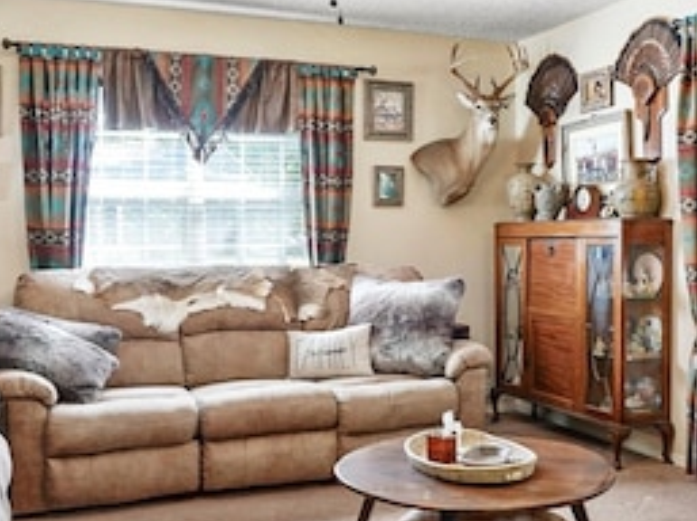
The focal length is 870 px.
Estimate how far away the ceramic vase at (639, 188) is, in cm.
455.5
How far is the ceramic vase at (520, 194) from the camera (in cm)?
555.5
